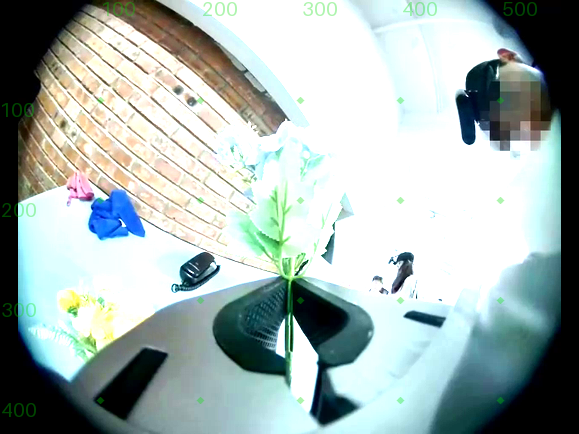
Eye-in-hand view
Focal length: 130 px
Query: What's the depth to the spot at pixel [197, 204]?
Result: About 16.7 inches
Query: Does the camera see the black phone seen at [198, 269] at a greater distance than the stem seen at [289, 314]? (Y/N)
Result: Y
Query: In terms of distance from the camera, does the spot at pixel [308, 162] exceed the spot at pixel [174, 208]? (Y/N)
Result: N
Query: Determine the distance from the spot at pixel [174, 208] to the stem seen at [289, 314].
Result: About 20.2 inches
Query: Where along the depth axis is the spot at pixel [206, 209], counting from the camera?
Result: About 17.8 inches
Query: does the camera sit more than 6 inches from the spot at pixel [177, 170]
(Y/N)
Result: Y
